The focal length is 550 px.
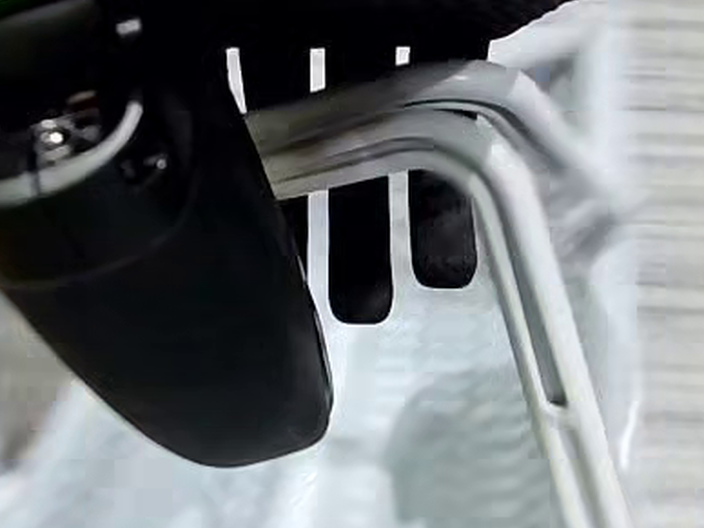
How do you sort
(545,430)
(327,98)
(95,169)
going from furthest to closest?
1. (545,430)
2. (327,98)
3. (95,169)

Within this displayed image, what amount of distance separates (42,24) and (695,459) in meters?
0.741

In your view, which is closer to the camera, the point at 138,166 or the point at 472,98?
the point at 138,166

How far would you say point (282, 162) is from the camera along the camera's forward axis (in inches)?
3.54

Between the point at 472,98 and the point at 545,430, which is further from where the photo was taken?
the point at 545,430

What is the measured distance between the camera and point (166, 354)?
0.218 feet

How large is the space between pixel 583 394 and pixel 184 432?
0.088m

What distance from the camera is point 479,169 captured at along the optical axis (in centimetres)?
9.4

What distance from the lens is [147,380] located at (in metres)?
0.069

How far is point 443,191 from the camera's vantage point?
0.098 meters

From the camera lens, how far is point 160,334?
6.4 centimetres

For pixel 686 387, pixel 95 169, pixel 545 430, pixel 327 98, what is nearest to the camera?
pixel 95 169

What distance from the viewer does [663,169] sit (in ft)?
2.778

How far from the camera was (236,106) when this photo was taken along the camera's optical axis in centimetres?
6.3

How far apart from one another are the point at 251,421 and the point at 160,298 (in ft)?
0.095

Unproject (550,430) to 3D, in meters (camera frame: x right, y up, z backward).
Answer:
(0.044, -0.037, -0.129)

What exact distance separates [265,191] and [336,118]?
0.086ft

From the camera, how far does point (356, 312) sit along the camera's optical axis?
0.125 m

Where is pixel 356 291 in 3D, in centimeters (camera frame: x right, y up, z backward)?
(0.1, -0.6, -12.0)

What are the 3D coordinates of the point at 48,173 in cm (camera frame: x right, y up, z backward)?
(-2.8, 0.8, -4.9)

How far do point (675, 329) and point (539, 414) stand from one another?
683mm

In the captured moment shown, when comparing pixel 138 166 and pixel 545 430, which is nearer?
pixel 138 166

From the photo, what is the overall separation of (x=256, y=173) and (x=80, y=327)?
0.027 metres
